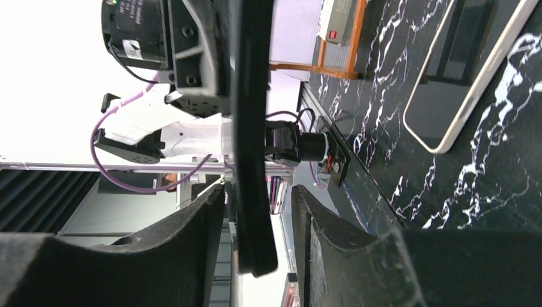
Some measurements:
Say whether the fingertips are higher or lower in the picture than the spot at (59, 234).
Higher
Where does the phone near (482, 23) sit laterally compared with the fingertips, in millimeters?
Right 180 mm
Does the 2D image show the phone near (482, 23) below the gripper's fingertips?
No
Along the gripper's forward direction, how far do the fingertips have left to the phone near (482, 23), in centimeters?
Roughly 13.9 cm
